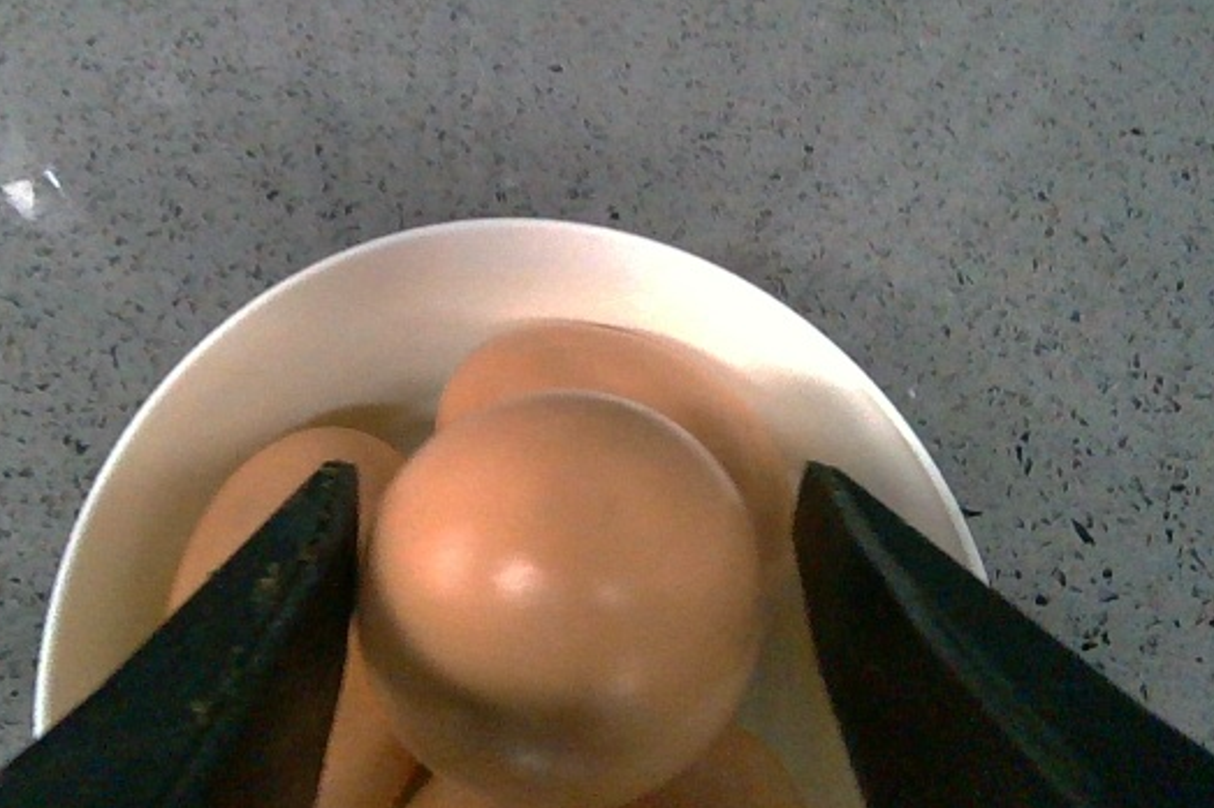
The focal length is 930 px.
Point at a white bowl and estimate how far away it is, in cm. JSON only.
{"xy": [348, 297], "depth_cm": 13.6}
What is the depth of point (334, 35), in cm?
22.1
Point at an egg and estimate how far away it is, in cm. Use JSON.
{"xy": [557, 600], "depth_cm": 8.3}
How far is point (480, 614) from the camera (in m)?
0.08
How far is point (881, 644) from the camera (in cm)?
8.1
